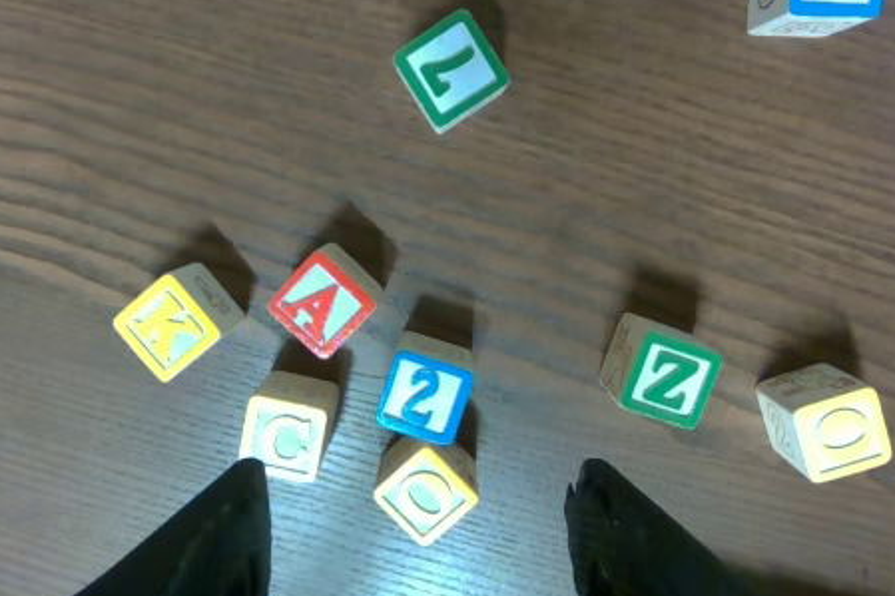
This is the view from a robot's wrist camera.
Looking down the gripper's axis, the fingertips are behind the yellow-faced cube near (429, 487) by 10.8 centimetres.
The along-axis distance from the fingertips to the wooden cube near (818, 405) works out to 11.3 centimetres.
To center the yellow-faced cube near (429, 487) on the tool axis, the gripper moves 0.7 centimetres to the right and 10.5 centimetres down.
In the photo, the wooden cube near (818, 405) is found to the right of the gripper.
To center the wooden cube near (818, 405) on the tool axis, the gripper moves 14.4 centimetres to the right and 7.2 centimetres down.
